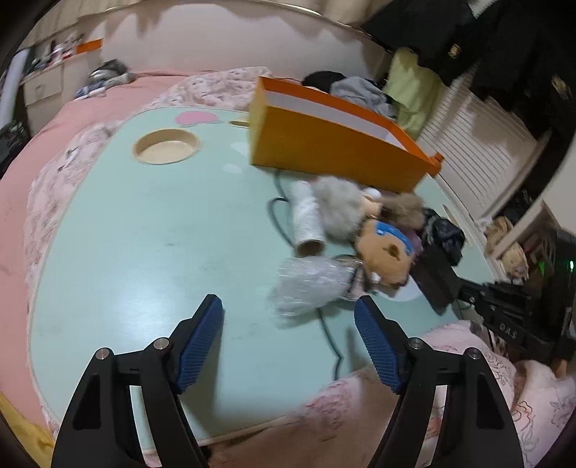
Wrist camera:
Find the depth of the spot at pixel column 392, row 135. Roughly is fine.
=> around 13 inches
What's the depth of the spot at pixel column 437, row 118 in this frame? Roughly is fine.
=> around 30 inches
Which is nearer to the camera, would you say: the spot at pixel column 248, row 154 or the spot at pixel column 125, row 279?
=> the spot at pixel column 125, row 279
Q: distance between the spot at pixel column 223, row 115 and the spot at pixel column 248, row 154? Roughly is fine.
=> around 5 inches
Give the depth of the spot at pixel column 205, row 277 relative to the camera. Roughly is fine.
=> around 5 inches
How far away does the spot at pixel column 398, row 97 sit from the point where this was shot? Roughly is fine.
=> around 34 inches
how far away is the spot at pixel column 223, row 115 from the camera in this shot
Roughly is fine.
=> around 11 inches
